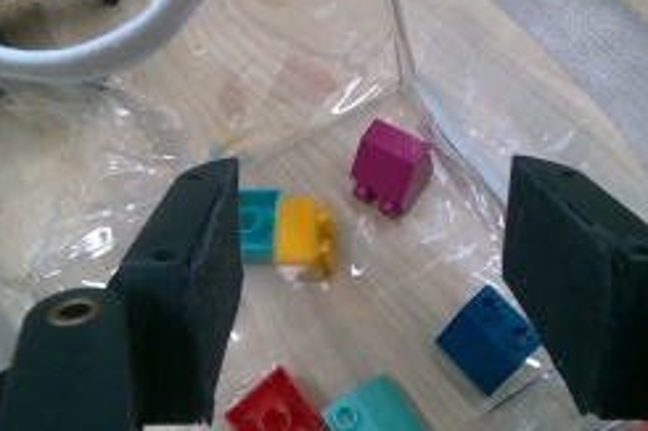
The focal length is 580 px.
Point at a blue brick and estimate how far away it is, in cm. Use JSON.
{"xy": [485, 334], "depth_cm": 23.5}
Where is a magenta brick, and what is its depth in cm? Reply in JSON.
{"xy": [392, 165], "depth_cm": 27.8}
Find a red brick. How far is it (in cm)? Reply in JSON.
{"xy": [276, 413], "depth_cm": 24.2}
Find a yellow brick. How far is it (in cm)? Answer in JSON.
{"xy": [305, 236], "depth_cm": 26.3}
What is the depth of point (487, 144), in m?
0.31
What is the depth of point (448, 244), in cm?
28.6
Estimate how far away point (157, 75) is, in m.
0.36
